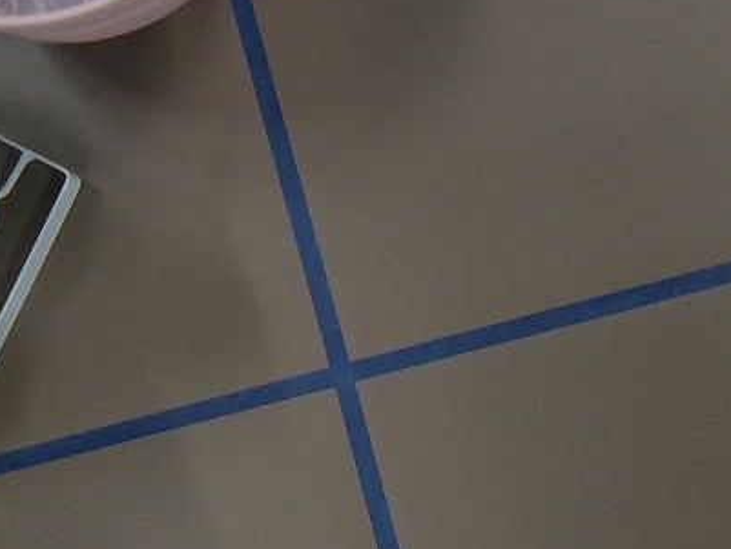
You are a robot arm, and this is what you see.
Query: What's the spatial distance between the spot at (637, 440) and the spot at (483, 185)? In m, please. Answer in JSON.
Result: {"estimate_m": 0.139}
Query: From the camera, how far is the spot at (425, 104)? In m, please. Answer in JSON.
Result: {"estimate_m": 0.409}
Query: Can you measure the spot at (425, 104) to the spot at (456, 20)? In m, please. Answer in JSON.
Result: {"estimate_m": 0.043}
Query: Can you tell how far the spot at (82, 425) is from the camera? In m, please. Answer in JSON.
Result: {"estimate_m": 0.406}
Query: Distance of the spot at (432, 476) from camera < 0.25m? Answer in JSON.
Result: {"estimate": false}
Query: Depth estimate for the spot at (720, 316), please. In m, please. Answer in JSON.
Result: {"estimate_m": 0.390}
